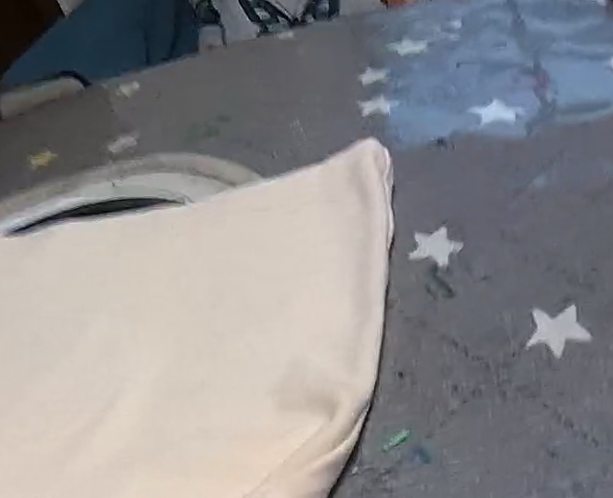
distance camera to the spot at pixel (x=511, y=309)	24.4 centimeters
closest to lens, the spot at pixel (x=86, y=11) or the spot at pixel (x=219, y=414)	the spot at pixel (x=219, y=414)
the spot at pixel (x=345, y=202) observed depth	30.5 centimeters
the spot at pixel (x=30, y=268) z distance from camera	35.4 centimeters
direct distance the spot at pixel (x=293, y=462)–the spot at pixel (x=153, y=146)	29.7 centimeters
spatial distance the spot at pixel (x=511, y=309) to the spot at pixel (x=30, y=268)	24.9 centimeters
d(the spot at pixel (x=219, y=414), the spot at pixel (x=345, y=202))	11.7 centimeters
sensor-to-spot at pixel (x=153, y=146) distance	44.5 centimeters
